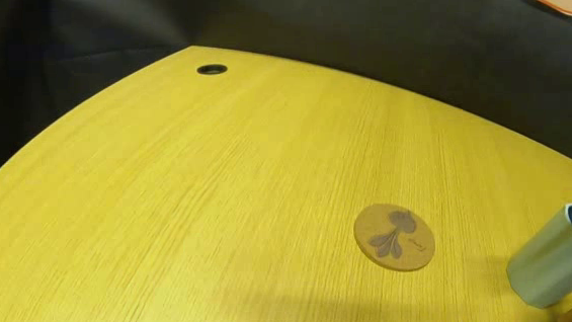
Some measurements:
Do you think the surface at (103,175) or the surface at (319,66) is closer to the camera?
The surface at (103,175)
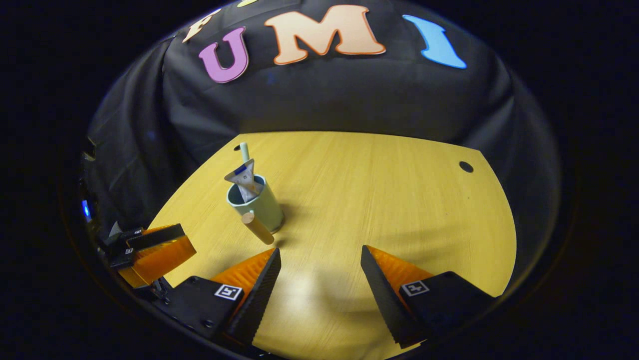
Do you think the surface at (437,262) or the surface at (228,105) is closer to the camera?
The surface at (437,262)
